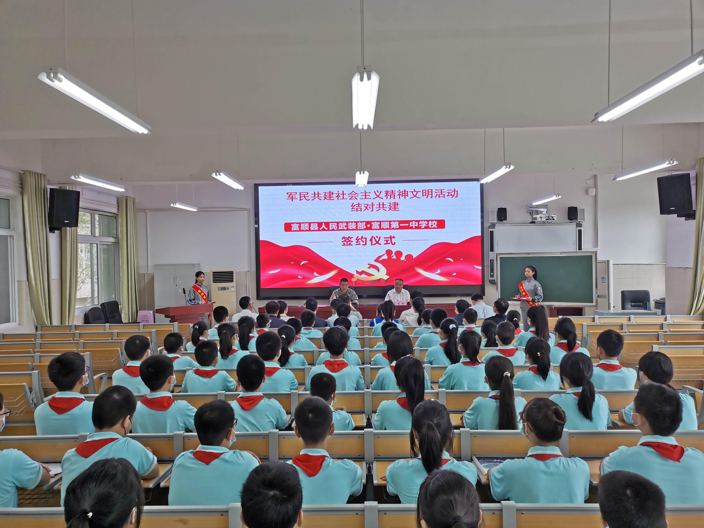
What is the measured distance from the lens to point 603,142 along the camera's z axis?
27.0ft

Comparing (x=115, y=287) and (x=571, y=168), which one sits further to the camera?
(x=115, y=287)

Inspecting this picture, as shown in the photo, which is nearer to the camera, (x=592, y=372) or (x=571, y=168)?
(x=592, y=372)

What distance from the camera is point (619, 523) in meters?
1.19

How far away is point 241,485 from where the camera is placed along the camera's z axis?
186 cm

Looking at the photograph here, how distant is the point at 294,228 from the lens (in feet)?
33.9

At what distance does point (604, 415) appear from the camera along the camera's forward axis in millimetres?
2580

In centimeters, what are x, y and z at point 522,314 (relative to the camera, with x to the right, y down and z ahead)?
(353, 105, 915)

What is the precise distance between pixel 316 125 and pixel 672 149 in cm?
695

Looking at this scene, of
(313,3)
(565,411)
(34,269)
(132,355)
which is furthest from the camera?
(34,269)

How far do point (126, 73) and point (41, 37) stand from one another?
951 mm

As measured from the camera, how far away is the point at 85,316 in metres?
8.54

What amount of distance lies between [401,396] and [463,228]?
801cm

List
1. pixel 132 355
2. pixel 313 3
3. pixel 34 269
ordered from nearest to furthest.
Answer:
pixel 132 355
pixel 313 3
pixel 34 269

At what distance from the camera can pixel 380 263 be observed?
1036 centimetres

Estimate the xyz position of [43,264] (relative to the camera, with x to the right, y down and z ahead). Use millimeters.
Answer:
(-5388, 2, 7738)

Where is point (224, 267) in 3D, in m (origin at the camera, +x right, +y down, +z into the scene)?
(-3.12, 0.10, 10.80)

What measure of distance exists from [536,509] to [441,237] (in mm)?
9010

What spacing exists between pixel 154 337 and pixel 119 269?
18.7ft

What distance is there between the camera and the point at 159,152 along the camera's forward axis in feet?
28.1

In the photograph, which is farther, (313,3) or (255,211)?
(255,211)

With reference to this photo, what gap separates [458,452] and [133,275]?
9942 millimetres

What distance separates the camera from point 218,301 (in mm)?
10414
